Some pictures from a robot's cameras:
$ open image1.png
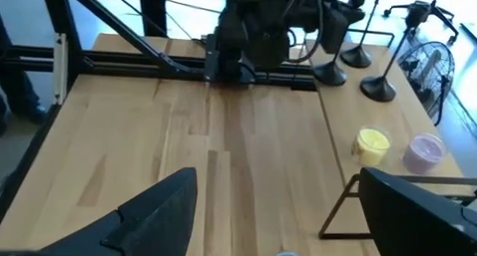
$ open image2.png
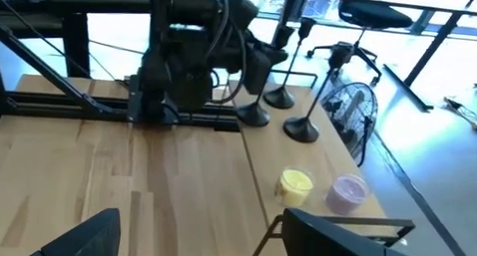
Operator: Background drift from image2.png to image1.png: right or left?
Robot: Right
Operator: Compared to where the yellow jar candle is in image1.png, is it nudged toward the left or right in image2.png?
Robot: Left
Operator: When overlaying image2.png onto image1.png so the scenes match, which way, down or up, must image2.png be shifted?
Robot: Up
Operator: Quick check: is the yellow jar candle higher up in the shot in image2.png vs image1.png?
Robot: No
